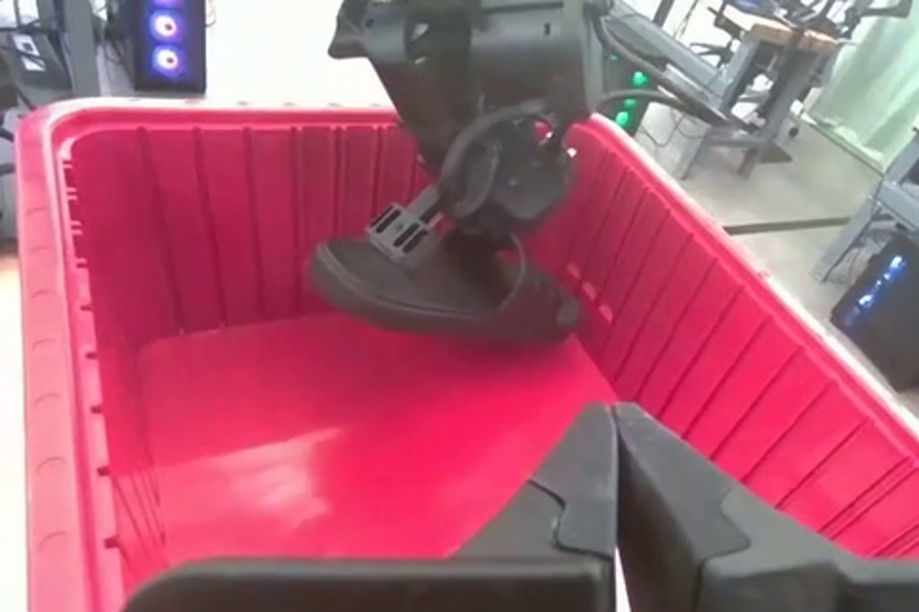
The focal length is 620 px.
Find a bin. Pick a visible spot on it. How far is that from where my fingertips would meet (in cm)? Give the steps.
Where the fingertips would meet: pixel (609, 446), depth: about 10.9 cm
Bin: pixel (252, 428), depth: about 48.5 cm
Ahead = object depth - fingertip depth = 48.5 - 10.9 = 37.6 cm
Right of the fingertips: about -24.6 cm
Down from the fingertips: about 5.0 cm
Distance = sqrt(ahead^2 + right^2 + down^2) = sqrt(37.6^2 + (-24.6)^2 + 5.0^2) = 45.2 cm
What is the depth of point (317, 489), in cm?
46.7
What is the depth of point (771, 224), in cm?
334.1
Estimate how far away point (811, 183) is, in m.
4.019
